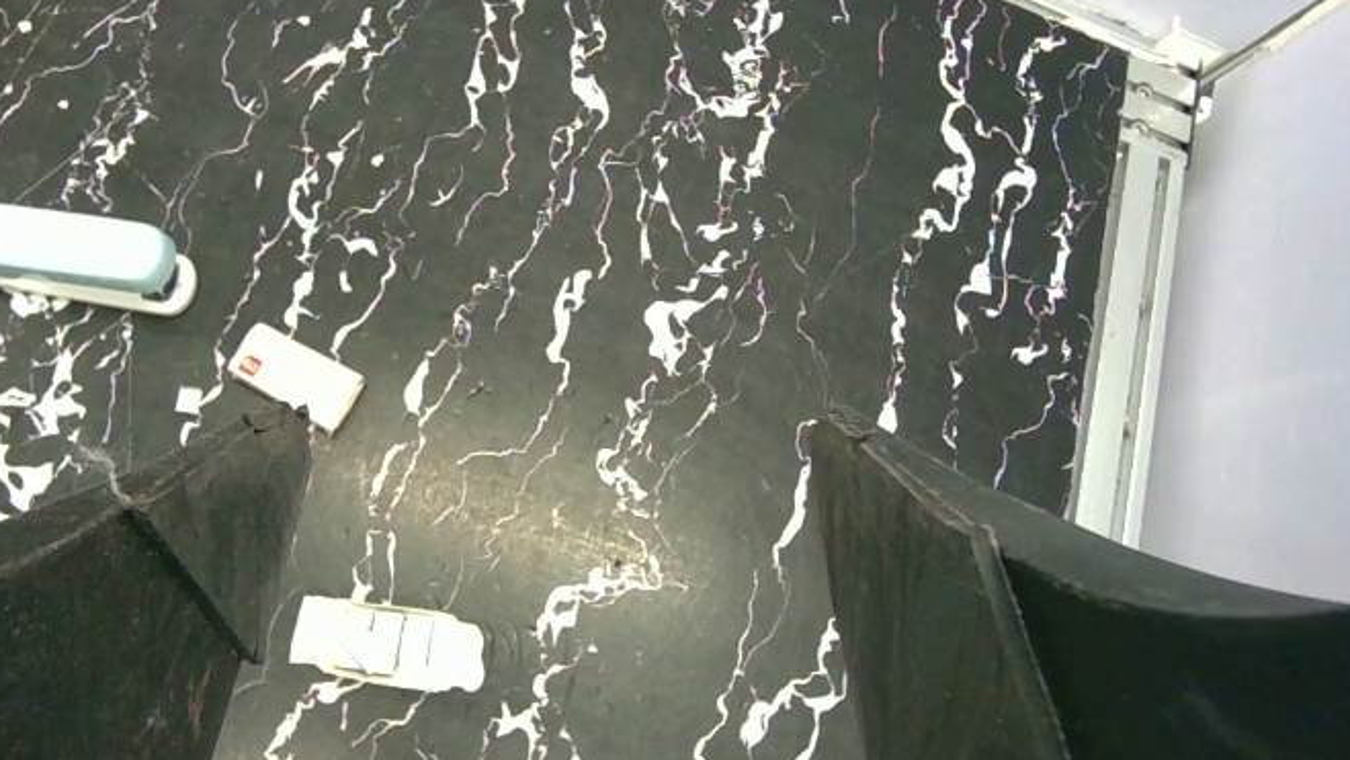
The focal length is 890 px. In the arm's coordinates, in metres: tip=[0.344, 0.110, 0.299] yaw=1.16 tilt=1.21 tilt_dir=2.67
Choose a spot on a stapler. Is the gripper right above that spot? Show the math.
Stapler: at (21, 248)
Where the gripper would land: (484, 551)
Offset right in the picture ~ -0.202 m
Offset up in the picture ~ 0.120 m
Picture right, in the arm's axes = (cos(yaw), sin(yaw)) = (cos(1.16), sin(1.16)) = (0.399, 0.917)
Picture up, in the arm's axes = (-sin(yaw), cos(yaw)) = (-0.917, 0.399)
Move = offset right * picture right + offset up * picture up = -0.202 * (0.399, 0.917) + 0.120 * (-0.917, 0.399) = (-0.191, -0.137) m
Target = tip + move = (0.344, 0.110) + (-0.191, -0.137) = (0.153, -0.027) m
Distance to move = sqrt((-0.191)**2 + (-0.137)**2) = 0.235 m
Lined up (within 0.02 m)? 0.235 >= 0.02, so no
